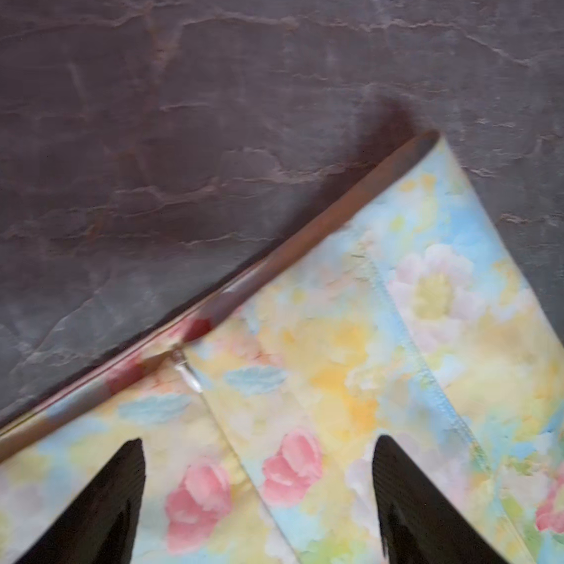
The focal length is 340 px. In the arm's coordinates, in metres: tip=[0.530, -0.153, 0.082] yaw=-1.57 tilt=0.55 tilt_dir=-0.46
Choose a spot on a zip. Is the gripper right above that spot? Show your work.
Zip: pixel (185, 367)
Where the gripper would land: (220, 388)
Gap right in the image ≈ -0.015 m
Gap up in the image ≈ 0.009 m
Image right, in the arm's axes = (cos(yaw), sin(yaw)) = (cos(-1.57), sin(-1.57)) = (0.001, -1.000)
Image up, in the arm's axes = (-sin(yaw), cos(yaw)) = (1.000, 0.001)
Move = gap right × image right + gap up × image up = -0.015 × (0.001, -1.000) + 0.009 × (1.000, 0.001) = (0.009, 0.015) m
Goal = tip + move = (0.530, -0.153) + (0.009, 0.015) = (0.539, -0.138) m
Length of the move = √(0.009² + 0.015²) = 0.017 m
Lined up (within 0.02 m)? 0.017 < 0.02, so yes
